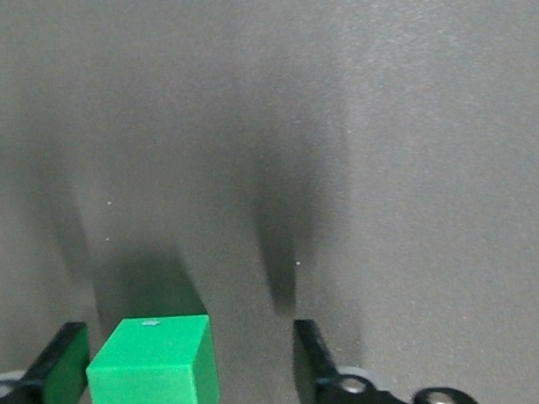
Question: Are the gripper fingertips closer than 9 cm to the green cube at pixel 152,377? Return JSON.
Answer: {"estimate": true}

